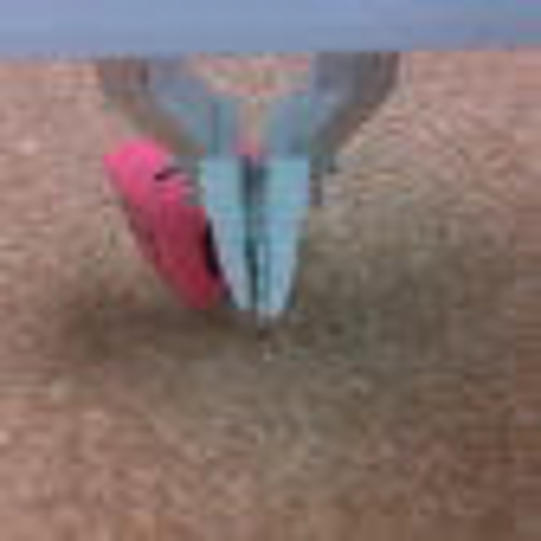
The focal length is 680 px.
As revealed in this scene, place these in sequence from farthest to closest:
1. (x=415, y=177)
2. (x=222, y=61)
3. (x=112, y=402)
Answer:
(x=222, y=61)
(x=415, y=177)
(x=112, y=402)

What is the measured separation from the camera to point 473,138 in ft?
0.773

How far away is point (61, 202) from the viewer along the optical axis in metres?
0.231

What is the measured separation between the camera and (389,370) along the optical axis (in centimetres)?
18.4

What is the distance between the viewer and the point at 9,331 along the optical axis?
0.660 ft

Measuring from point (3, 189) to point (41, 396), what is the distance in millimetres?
84

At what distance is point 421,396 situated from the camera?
0.179 meters

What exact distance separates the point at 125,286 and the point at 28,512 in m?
0.069

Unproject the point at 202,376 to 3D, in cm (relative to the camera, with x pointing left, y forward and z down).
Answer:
(2.1, 18.8, 2.9)

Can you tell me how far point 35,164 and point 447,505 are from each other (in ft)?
0.579

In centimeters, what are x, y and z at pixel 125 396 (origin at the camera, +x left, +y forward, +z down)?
(4.1, 18.6, 3.4)

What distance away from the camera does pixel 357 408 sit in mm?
178

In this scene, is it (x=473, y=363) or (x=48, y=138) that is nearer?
(x=473, y=363)

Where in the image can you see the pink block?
(164, 228)

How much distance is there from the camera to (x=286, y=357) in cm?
19.0

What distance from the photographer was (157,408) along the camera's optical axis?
18.3cm

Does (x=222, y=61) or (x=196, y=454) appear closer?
(x=196, y=454)
